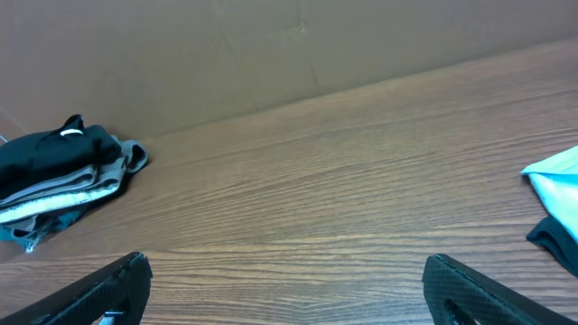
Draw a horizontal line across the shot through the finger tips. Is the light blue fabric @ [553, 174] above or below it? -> above
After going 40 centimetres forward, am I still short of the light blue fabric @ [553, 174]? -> no
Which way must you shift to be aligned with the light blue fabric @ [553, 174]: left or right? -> right
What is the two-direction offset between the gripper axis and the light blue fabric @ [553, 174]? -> right: 25.1 centimetres, down: 5.4 centimetres
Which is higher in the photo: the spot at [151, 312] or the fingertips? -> the fingertips
